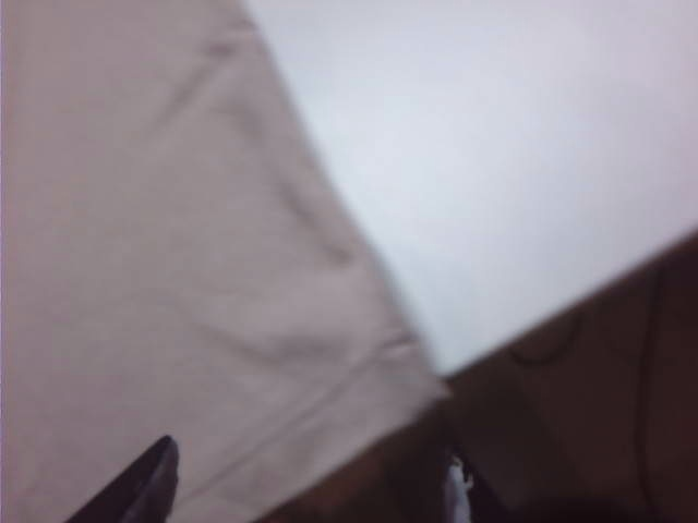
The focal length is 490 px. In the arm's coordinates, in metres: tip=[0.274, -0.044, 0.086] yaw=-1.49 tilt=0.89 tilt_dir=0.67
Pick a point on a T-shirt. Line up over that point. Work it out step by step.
T-shirt: pixel (165, 272)
Where the gripper would land: (658, 359)
Offset right in the image ≈ -0.128 m
Offset up in the image ≈ 0.047 m
Image right, in the arm's axes = (cos(yaw), sin(yaw)) = (cos(-1.49), sin(-1.49)) = (0.081, -0.997)
Image up, in the arm's axes = (-sin(yaw), cos(yaw)) = (0.997, 0.081)
Move = offset right × image right + offset up × image up = -0.128 × (0.081, -0.997) + 0.047 × (0.997, 0.081) = (0.036, 0.131) m
New position = tip + move = (0.274, -0.044) + (0.036, 0.131) = (0.310, 0.087) m
Length of the move = √(0.036² + 0.131²) = 0.136 m
Lined up already (within 0.02 m)? 0.136 ≥ 0.02, so no
